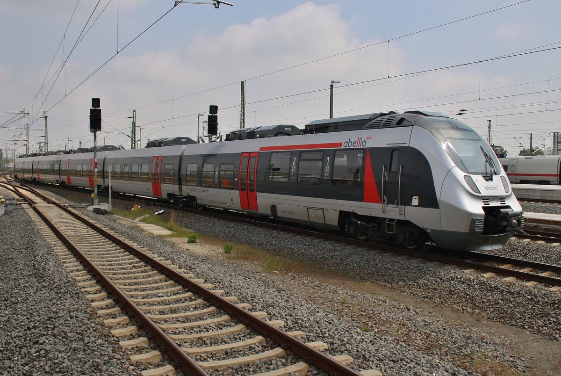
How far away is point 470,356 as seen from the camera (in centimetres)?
528

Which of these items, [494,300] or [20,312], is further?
[494,300]

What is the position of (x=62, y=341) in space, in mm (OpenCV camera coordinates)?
(-2528, 1780, 4969)

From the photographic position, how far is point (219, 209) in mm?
20812

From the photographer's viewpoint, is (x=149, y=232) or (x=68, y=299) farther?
(x=149, y=232)

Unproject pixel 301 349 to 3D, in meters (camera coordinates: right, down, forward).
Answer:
(0.23, 1.78, 4.73)

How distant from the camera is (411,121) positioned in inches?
387

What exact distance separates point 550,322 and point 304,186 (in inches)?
286

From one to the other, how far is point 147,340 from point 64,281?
345 centimetres

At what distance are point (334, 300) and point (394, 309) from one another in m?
1.03

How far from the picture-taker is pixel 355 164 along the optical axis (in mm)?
10820

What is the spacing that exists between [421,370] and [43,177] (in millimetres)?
46294

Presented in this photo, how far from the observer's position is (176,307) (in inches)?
252

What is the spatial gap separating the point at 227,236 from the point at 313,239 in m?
3.51

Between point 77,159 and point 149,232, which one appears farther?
point 77,159

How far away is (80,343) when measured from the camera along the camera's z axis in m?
4.88

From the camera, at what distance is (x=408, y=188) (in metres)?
9.49

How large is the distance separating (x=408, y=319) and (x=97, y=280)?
5.48 m

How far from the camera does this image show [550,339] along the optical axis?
5965mm

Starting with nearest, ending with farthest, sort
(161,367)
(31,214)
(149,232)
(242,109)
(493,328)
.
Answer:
(161,367), (493,328), (149,232), (31,214), (242,109)

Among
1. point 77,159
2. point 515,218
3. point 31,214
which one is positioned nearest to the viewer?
point 515,218

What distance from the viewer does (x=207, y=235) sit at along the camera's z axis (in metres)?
15.0

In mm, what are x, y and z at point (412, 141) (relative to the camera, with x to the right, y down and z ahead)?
(2922, -1040, 9484)
